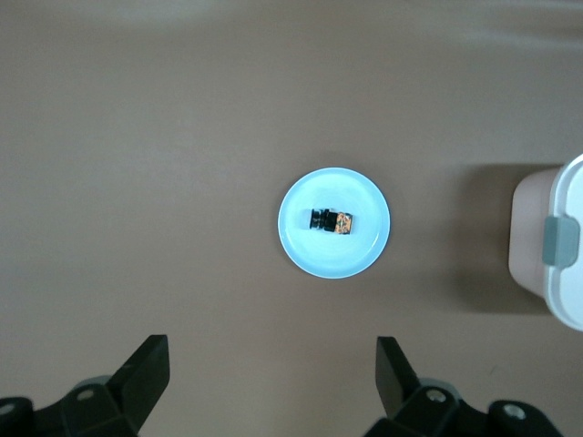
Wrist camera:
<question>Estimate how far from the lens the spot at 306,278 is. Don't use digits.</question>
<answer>sixty-two centimetres</answer>
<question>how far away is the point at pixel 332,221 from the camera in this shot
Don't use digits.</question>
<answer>fifty-eight centimetres</answer>
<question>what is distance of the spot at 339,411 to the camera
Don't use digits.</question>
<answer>sixty-three centimetres</answer>
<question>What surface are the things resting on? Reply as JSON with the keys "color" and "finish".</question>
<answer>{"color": "greyish beige", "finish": "smooth with a slight sheen"}</answer>
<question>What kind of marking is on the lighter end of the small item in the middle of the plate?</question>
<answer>The lighter end is tan or peach with dark, mottled markings.</answer>
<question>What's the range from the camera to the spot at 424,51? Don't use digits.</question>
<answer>fifty-eight centimetres</answer>
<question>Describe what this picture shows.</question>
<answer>A small black and tan object lies on a round light blue plate, with part of a pale container with a blue-grey clip at the right and black gripper parts along the bottom edge.</answer>
